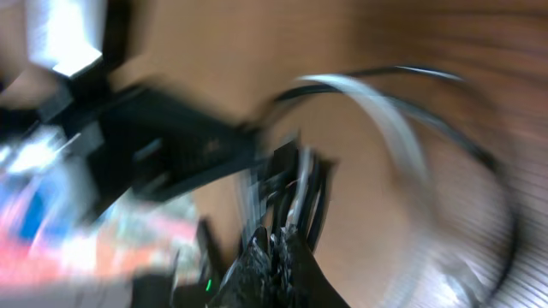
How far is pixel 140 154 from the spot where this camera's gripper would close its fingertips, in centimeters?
8.6

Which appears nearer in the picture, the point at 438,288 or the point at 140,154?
the point at 140,154

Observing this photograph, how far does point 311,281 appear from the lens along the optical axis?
2.41 inches

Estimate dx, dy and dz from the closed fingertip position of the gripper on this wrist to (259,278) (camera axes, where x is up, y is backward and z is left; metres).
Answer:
(0.004, 0.027, 0.003)

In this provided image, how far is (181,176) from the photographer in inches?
5.92

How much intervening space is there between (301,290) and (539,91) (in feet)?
0.578

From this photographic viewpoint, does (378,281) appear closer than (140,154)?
No

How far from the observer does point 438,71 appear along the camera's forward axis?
0.203 meters

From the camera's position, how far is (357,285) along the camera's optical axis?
24.3 centimetres

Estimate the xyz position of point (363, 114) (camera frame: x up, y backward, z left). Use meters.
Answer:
(0.037, -0.267, -0.088)

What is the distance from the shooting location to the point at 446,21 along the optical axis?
0.203 metres

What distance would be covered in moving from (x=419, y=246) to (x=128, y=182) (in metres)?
0.194

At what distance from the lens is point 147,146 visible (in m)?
0.138

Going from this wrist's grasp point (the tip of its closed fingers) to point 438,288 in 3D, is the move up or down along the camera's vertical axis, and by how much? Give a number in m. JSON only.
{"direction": "down", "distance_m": 0.054}

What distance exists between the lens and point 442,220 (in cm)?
18.5

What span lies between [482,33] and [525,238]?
0.128 m

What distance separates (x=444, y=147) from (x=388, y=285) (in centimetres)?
11.3

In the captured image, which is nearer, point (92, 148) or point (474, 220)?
point (92, 148)

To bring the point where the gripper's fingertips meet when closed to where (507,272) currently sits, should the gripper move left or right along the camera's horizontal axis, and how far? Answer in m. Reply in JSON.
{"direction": "right", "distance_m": 0.129}

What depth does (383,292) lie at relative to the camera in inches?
8.59

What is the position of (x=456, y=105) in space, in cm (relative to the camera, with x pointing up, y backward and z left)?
(3.2, -18.7, -12.6)

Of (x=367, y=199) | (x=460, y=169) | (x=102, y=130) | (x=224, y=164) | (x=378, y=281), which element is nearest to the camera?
(x=102, y=130)

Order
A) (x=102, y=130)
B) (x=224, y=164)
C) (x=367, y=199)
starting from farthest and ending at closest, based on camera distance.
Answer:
(x=367, y=199) → (x=224, y=164) → (x=102, y=130)

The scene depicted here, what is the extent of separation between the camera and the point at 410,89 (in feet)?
0.732

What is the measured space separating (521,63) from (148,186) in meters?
0.219

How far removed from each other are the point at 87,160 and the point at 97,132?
0.63 inches

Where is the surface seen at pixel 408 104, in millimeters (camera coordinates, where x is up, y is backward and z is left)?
(39, -223, -111)
